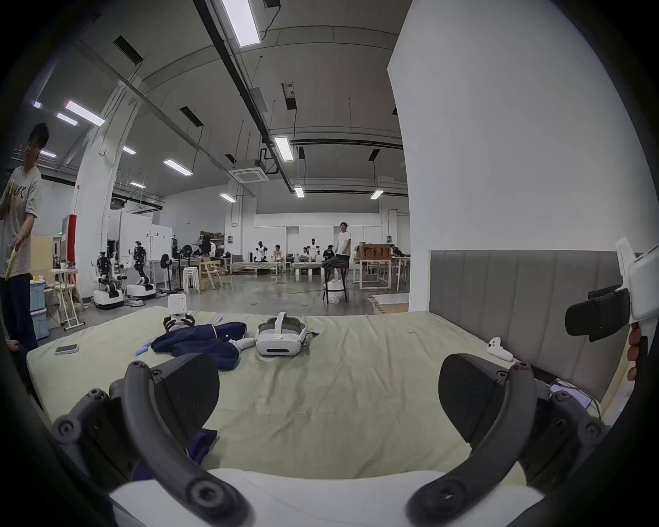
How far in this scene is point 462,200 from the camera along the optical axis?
0.851 metres

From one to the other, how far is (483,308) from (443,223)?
60.8 cm

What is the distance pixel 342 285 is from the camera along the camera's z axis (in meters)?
3.319

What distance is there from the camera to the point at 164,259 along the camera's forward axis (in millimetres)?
3352

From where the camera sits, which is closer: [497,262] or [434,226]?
[497,262]

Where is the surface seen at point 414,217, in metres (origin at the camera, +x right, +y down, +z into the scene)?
(0.705, -0.389, 1.504)

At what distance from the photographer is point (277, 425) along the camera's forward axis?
1.022 ft

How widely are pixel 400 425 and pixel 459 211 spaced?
40.47 inches

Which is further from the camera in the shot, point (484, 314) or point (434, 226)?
point (434, 226)

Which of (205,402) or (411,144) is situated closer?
(205,402)

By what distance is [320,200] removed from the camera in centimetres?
702.9

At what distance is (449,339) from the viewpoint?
2.263ft

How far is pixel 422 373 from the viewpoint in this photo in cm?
49.0

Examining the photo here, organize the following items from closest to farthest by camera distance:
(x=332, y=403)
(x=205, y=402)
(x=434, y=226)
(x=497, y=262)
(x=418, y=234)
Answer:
(x=205, y=402) → (x=332, y=403) → (x=497, y=262) → (x=434, y=226) → (x=418, y=234)

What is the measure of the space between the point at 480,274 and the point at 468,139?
0.691 metres

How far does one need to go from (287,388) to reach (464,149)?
1291 mm

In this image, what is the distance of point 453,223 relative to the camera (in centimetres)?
96.3

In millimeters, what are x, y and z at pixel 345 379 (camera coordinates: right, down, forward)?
(44, 332, 499)

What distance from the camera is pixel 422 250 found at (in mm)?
1392

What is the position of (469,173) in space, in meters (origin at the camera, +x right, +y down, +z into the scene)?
(0.711, -0.463, 0.757)

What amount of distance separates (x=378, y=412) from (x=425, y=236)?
4.135ft

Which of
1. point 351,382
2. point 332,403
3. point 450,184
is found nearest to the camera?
point 332,403

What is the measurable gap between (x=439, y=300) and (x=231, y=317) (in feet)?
3.950
